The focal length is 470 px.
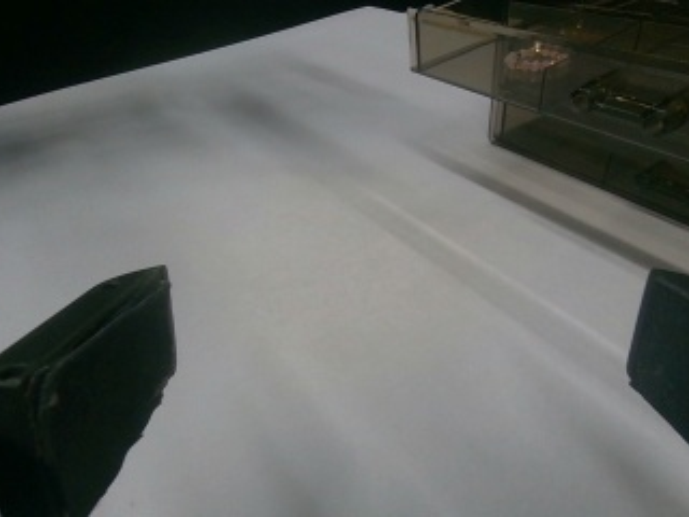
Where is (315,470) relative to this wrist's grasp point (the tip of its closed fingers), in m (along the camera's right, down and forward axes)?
(-0.020, 0.063, 0.041)

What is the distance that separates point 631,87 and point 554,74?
30 millimetres

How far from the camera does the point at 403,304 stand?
0.675ft

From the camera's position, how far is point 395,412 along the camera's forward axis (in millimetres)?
166

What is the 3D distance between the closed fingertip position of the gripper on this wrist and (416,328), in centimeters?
8.8

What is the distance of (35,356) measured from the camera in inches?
2.40

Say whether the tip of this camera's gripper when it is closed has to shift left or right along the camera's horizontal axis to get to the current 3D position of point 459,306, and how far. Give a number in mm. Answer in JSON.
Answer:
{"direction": "right", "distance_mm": 39}

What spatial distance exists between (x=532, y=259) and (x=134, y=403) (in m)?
0.191

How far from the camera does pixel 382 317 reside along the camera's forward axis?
0.660ft

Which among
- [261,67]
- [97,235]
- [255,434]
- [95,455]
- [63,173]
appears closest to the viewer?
[95,455]

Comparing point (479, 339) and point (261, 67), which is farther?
point (261, 67)

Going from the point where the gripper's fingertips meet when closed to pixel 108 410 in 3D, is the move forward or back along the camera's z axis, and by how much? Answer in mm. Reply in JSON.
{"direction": "back", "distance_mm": 43}

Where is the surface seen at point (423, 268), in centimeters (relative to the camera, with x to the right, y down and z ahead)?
(3.7, 0.5, 22.2)

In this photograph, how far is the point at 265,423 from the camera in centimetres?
16.8

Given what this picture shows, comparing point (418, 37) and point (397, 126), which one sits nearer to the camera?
point (418, 37)

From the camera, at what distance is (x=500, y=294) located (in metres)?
0.204

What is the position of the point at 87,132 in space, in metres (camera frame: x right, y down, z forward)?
(-0.218, -0.107, 0.397)

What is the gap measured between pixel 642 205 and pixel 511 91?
105 mm

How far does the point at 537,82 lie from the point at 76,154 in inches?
13.27

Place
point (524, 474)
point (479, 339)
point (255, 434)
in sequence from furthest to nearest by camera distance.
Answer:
point (479, 339) → point (255, 434) → point (524, 474)

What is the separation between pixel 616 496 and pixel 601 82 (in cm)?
13.5

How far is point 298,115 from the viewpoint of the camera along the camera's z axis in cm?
37.7

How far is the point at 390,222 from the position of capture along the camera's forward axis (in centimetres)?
25.3

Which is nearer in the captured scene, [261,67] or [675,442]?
[675,442]

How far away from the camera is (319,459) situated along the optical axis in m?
0.156

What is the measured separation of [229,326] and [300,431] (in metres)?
0.064

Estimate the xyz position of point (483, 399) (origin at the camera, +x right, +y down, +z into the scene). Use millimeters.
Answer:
(50, 50, 166)
